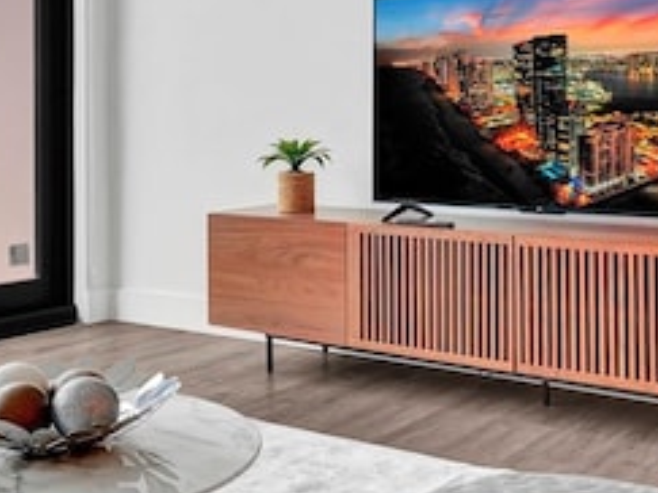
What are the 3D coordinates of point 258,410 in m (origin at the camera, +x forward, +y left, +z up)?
(3.32, 0.22, -0.51)

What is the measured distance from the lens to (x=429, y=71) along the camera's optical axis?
11.2ft

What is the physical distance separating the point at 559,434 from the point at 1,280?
9.21 ft

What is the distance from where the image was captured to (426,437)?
3055 millimetres

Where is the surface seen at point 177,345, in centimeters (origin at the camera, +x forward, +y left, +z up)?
(429, 62, -39)

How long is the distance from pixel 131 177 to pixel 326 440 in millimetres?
2136

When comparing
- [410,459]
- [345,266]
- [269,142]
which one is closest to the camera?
[410,459]

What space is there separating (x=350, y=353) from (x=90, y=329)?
1315 mm

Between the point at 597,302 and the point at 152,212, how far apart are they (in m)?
2.31

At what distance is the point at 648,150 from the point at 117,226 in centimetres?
266

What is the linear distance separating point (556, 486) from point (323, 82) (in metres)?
2.90

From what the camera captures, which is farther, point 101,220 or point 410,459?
point 101,220

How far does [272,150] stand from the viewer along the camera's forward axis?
419 cm

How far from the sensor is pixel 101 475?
5.28 ft

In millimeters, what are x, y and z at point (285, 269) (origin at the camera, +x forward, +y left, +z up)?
(3626, 151, -74)

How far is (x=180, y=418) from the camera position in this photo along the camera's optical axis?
6.28 feet

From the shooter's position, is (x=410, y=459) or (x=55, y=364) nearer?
(x=410, y=459)

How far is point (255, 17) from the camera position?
13.7ft

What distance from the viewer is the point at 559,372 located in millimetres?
3101

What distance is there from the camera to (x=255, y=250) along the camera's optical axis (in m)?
3.69

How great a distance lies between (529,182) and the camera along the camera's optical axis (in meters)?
3.23

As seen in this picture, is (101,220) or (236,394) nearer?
(236,394)

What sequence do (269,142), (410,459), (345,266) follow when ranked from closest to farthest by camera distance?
(410,459) < (345,266) < (269,142)
